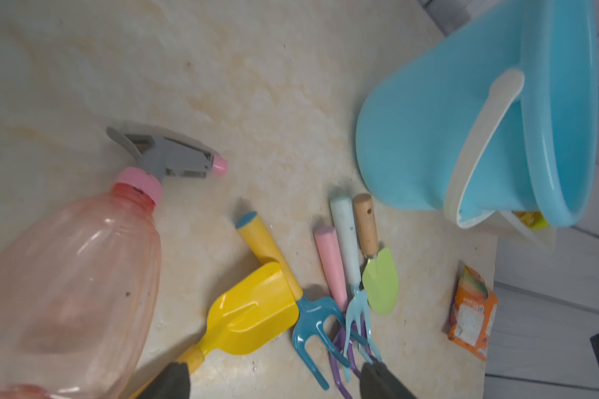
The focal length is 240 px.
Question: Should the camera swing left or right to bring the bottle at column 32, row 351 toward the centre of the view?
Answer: Left.

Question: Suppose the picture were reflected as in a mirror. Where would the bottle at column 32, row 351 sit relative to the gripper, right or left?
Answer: Right.

